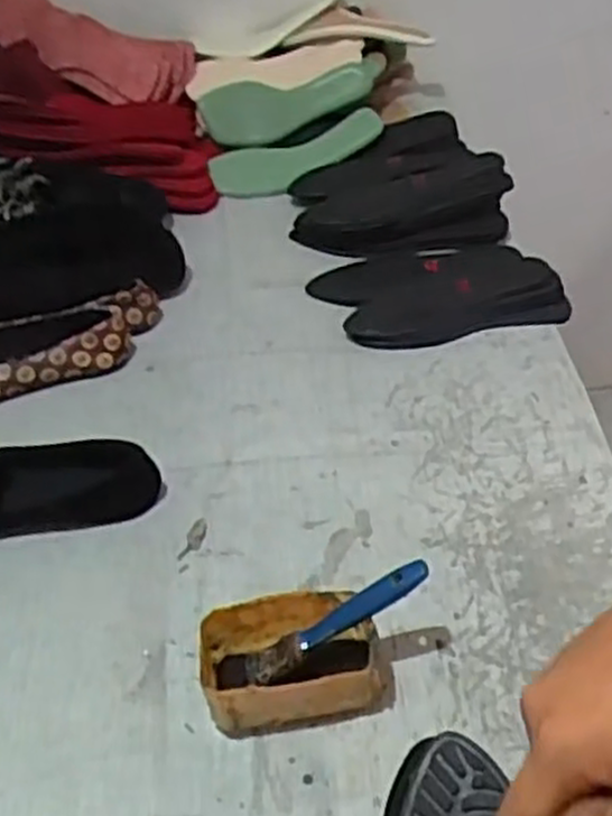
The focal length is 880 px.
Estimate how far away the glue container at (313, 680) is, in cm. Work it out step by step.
Edge pixels: (198, 677), (380, 642)
Actual size across the view ≈ 13.6 cm
Size in the image = sqrt((380 - 198)^2 + (677 - 642)^2) = 185 px
Distance from the camera = focal length * actual size / size in the image = 880 * 13.6 / 185 = 64.7 cm
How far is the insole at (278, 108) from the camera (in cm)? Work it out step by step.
Edge pixels: (197, 109), (383, 69)
Actual size across the view ≈ 25.7 cm
Size in the image = sqrt((383 - 197)^2 + (109 - 69)^2) = 190 px
Distance from the camera = focal length * actual size / size in the image = 880 * 25.7 / 190 = 119.0 cm
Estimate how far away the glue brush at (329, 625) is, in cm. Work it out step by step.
Edge pixels: (246, 677), (429, 570)
Actual size across the view ≈ 15.5 cm
Size in the image = sqrt((429 - 246)^2 + (677 - 570)^2) = 212 px
Distance from the camera = focal length * actual size / size in the image = 880 * 15.5 / 212 = 64.3 cm
